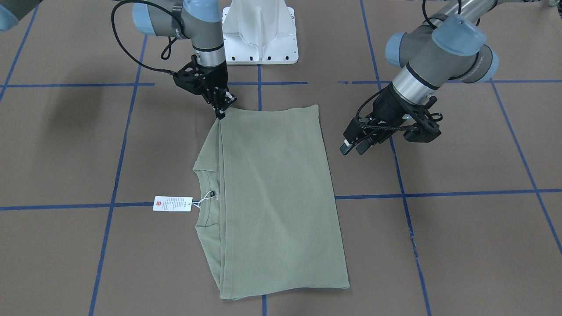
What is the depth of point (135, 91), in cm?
96.6
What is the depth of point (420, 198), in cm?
85.5
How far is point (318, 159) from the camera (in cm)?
87.9
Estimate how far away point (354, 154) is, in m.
0.91
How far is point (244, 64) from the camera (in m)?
1.02
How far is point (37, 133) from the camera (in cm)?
88.6
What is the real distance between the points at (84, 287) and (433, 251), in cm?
87.6
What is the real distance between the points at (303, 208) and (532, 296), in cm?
61.0
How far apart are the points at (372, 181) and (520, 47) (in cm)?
83.0
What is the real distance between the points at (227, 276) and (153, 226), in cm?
23.6
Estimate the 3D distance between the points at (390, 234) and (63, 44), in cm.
120.8
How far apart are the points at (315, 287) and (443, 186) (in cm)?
47.3
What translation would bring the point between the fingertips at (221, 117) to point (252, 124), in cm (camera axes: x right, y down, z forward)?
9.1, 1.9, 1.4
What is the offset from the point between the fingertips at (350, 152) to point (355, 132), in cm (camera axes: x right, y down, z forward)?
-1.1, -3.7, -9.2
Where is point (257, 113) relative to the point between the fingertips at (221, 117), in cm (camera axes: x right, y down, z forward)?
10.4, -1.7, 3.4
